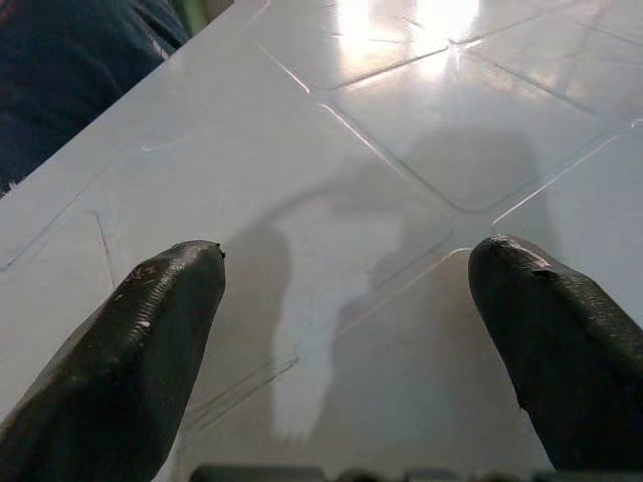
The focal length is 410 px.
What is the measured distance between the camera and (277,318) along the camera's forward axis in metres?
0.116

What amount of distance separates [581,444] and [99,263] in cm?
13.9

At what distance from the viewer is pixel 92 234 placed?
146mm

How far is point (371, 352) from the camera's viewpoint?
0.353 ft

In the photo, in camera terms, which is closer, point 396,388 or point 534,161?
point 396,388

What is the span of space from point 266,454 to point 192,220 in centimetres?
8.5

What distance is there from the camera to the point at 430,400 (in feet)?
0.306

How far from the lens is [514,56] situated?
0.706 feet

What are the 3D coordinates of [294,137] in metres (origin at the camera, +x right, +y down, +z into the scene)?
(-0.014, -0.046, 0.179)

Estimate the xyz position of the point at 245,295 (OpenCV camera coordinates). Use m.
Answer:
(-0.024, 0.016, 0.122)

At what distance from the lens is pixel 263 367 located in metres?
0.106

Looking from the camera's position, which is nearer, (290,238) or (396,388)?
(396,388)

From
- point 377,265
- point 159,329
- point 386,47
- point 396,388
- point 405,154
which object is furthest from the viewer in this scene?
point 386,47

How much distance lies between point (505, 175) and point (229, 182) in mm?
105

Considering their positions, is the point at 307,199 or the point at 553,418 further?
the point at 307,199

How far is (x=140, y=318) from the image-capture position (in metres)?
0.066

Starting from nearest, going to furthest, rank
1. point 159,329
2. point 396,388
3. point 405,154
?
point 159,329, point 396,388, point 405,154

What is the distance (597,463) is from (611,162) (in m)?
0.126

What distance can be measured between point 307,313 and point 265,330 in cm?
1.3

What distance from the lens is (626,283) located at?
0.115m

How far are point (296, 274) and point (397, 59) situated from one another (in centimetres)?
15.0

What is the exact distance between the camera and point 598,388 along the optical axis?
6.3 cm

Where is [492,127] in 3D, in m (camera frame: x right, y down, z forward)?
(0.071, -0.048, 0.172)
